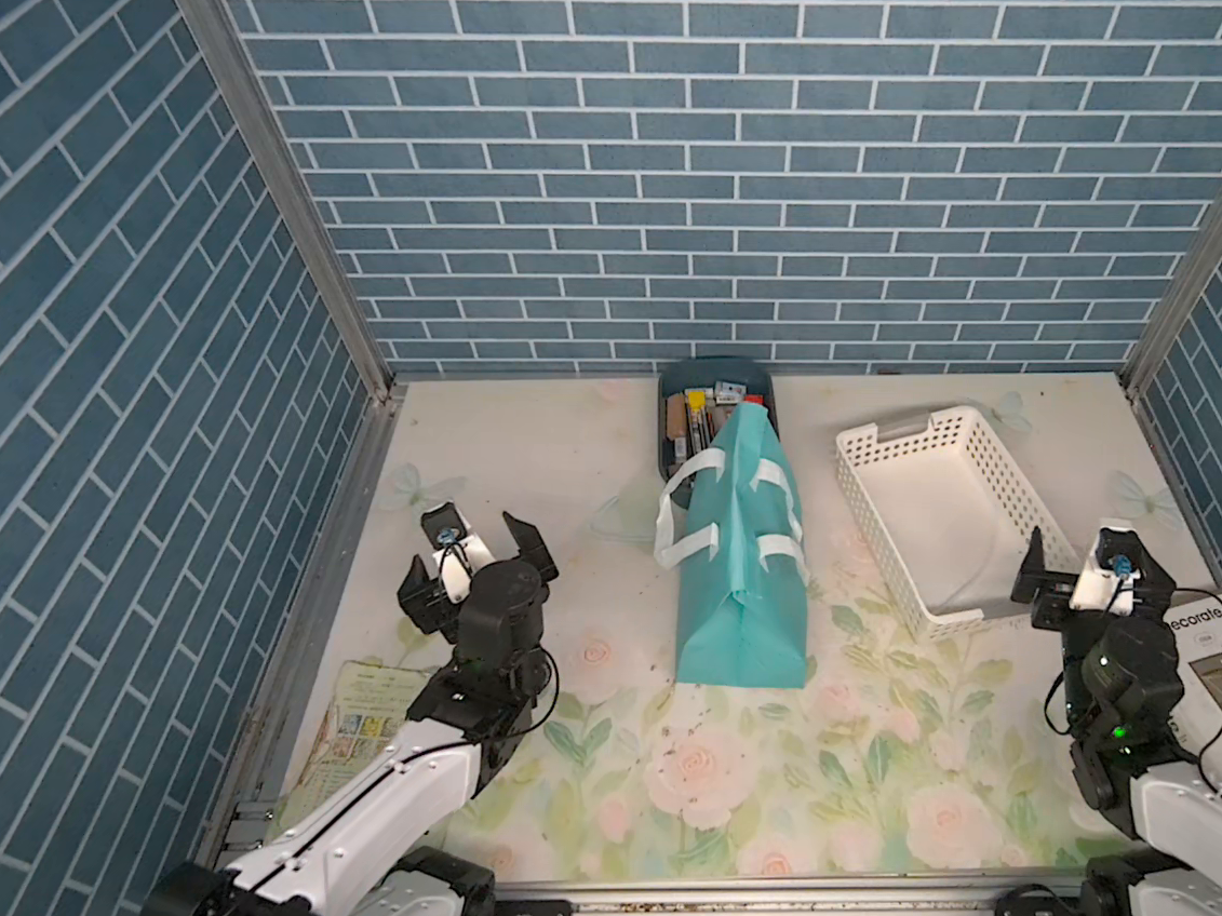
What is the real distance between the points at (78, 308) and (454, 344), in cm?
55.3
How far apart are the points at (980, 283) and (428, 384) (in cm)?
83.8
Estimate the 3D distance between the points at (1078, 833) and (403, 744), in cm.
67.3
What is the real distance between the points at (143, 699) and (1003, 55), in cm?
111.3
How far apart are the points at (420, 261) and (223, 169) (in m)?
0.259
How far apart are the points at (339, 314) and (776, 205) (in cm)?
64.7
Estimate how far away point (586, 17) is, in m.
0.864
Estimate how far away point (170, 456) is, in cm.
80.3
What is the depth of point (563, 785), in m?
0.851
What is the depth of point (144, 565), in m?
0.766
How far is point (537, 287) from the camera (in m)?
1.136
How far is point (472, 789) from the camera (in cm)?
59.8
